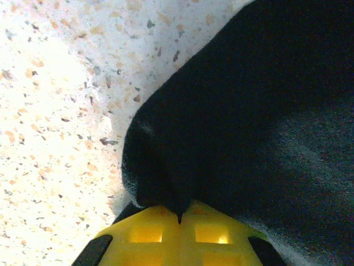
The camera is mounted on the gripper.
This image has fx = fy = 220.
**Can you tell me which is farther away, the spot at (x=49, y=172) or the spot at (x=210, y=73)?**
The spot at (x=49, y=172)

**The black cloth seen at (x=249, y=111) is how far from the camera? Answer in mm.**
Around 72 millimetres

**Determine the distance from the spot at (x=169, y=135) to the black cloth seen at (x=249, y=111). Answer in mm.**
Around 28 millimetres

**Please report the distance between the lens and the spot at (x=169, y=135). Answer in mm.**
Around 72 millimetres

